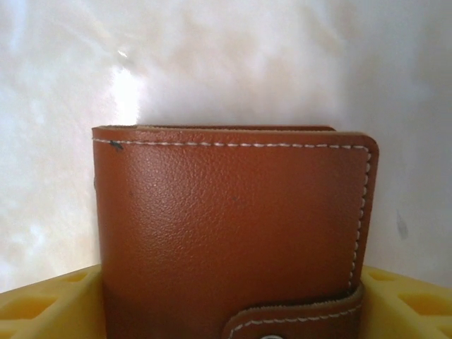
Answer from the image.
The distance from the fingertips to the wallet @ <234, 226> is 4cm.
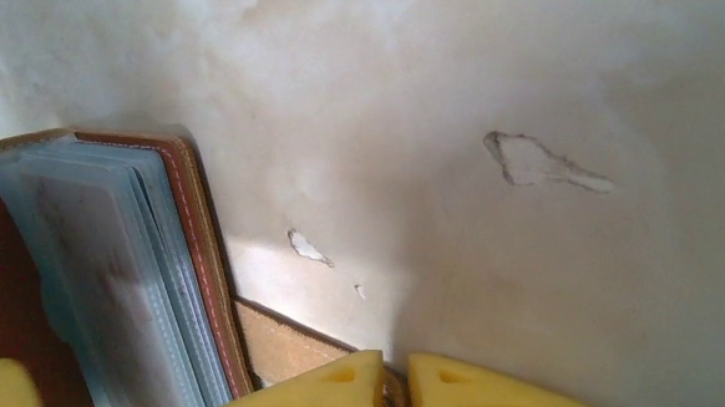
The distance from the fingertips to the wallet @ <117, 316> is 8cm.
